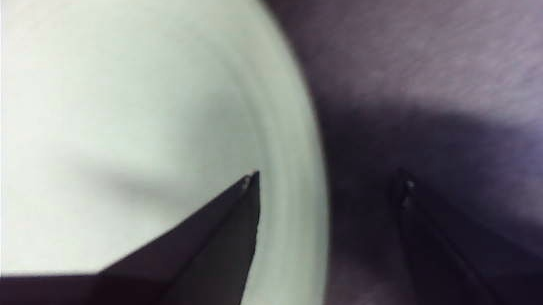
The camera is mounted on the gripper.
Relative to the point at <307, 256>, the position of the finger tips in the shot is higher.
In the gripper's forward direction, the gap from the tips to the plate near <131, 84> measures 42 mm.
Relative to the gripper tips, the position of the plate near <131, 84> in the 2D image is higher.
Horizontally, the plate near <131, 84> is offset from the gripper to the left.
